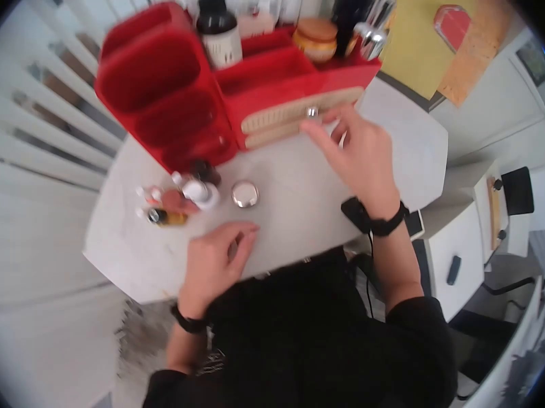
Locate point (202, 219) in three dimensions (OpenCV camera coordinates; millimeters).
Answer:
(-126, 27, 361)

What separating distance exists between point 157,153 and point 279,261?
282 millimetres

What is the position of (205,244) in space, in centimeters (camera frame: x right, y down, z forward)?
(-9.1, 5.6, 27.4)

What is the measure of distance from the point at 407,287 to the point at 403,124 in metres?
0.337

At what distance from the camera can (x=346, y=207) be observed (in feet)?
1.070

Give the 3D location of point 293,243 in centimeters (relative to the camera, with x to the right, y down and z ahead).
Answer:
(3.8, 7.2, 37.5)

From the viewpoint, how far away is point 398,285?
29.0cm

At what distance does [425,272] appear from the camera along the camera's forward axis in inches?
23.48

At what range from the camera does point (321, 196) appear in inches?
14.28

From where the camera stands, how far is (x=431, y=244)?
541mm

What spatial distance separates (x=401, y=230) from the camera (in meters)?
0.288

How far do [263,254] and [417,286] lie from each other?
308mm

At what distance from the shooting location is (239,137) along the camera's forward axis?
308mm

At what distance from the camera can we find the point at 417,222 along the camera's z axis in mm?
546

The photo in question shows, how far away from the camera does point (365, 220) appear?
302mm
